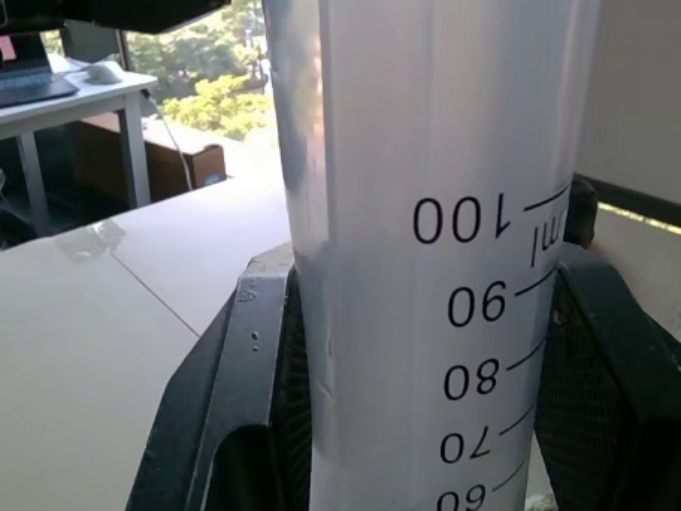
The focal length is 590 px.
point 545,278 distance to camera (centimetres):
7.2
Distance (point 173,381, point 545,278) (centimetres):
4.5
camera range to point 173,381 (centimetres):
6.7
point 117,254 depth (centimetres):
57.0
which farther point 320,504 vs point 188,357:
point 320,504
